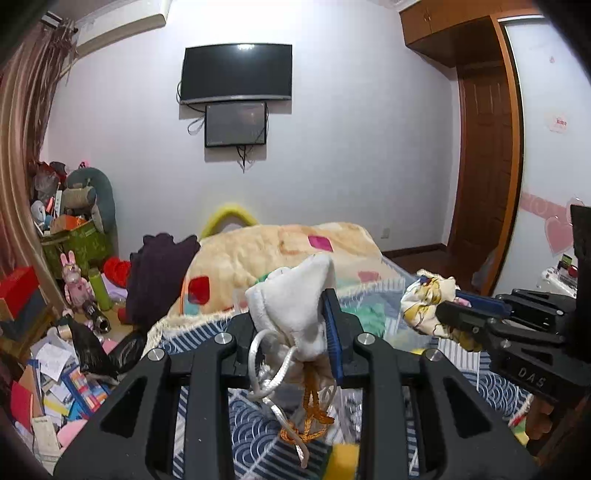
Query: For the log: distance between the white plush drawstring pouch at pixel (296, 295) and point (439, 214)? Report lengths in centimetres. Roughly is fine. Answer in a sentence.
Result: The real-world distance between the white plush drawstring pouch at pixel (296, 295) and point (439, 214) is approximately 244 cm.
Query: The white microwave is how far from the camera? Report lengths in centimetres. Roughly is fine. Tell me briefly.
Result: I can't find the white microwave in this picture.
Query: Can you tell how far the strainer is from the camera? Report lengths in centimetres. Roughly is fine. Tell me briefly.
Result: I don't see a strainer.
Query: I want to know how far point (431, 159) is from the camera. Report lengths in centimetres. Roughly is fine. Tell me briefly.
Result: The camera is separated from point (431, 159) by 175 cm.
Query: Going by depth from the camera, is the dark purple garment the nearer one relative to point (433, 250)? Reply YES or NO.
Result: YES
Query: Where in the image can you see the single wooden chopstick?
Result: I don't see a single wooden chopstick.
